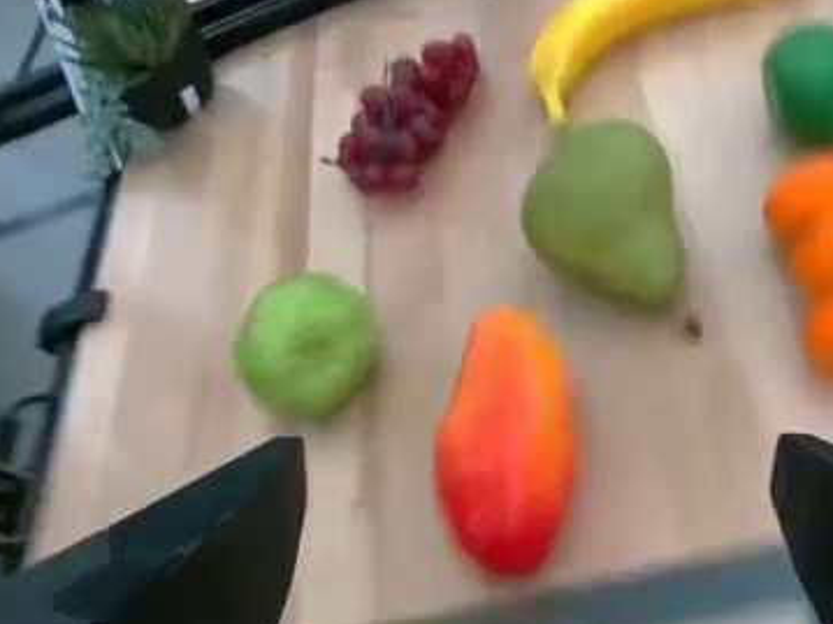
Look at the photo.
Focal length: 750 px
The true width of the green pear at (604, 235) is 7.3 cm.
